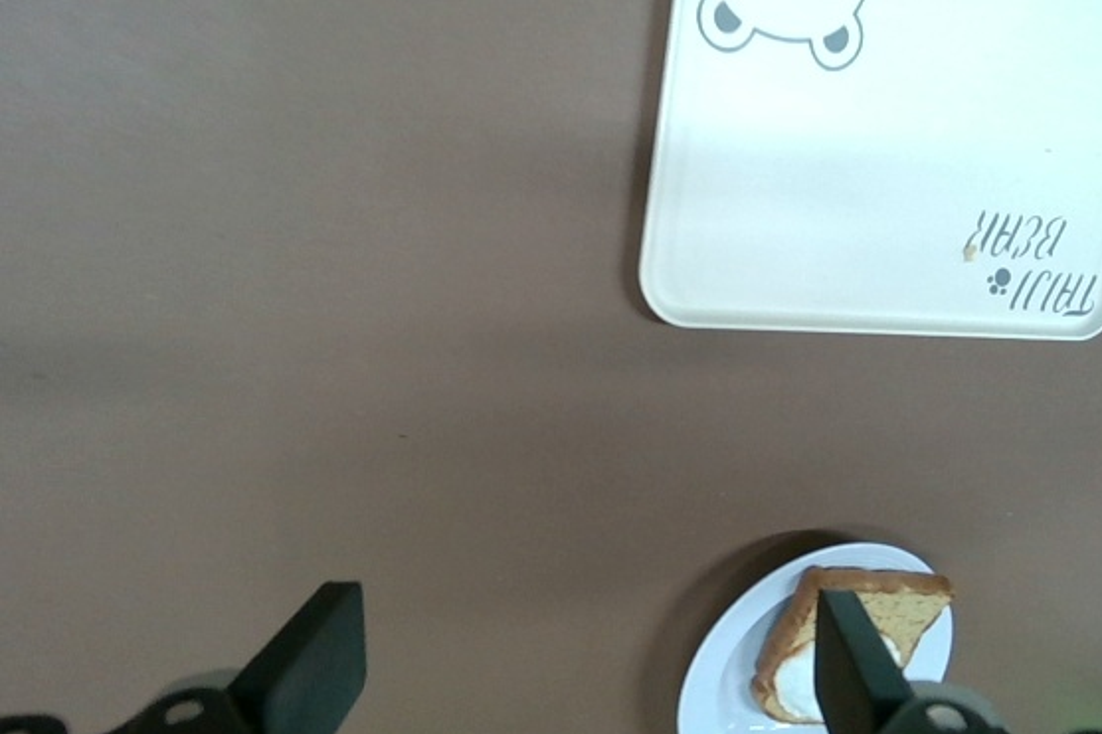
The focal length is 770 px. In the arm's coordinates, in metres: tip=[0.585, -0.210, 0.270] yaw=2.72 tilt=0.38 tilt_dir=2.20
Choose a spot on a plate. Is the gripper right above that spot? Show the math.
Plate: at (736, 729)
Spot straight below the gripper: (454, 329)
Offset right in the image ≈ 0.170 m
Offset up in the image ≈ -0.307 m
Image right, in the arm's axes = (cos(yaw), sin(yaw)) = (cos(2.72), sin(2.72)) = (-0.912, 0.409)
Image up, in the arm's axes = (-sin(yaw), cos(yaw)) = (-0.409, -0.912)
Move = offset right × image right + offset up × image up = 0.170 × (-0.912, 0.409) + (-0.307) × (-0.409, -0.912) = (-0.029, 0.350) m
New position = tip + move = (0.585, -0.210) + (-0.029, 0.350) = (0.556, 0.140) m
Distance to move = √((-0.029)² + 0.350²) = 0.351 m
Lined up (within 0.02 m)? 0.351 ≥ 0.02, so no
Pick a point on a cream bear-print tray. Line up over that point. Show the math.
Cream bear-print tray: at (930, 95)
Spot straight below the gripper: (454, 329)
Offset right in the image ≈ 0.295 m
Offset up in the image ≈ 0.120 m
Image right, in the arm's axes = (cos(yaw), sin(yaw)) = (cos(2.72), sin(2.72)) = (-0.912, 0.409)
Image up, in the arm's axes = (-sin(yaw), cos(yaw)) = (-0.409, -0.912)
Move = offset right × image right + offset up × image up = 0.295 × (-0.912, 0.409) + 0.120 × (-0.409, -0.912) = (-0.318, 0.011) m
New position = tip + move = (0.585, -0.210) + (-0.318, 0.011) = (0.267, -0.199) m
Distance to move = √((-0.318)² + 0.011²) = 0.318 m
Already lined up (within 0.02 m)? 0.318 ≥ 0.02, so no
